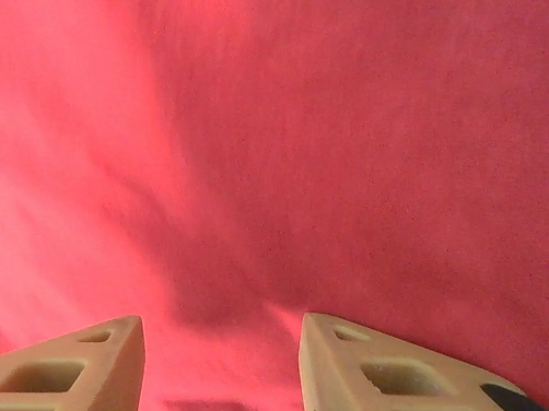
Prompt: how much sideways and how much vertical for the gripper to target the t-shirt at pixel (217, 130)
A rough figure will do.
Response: Left by 0 centimetres, up by 4 centimetres

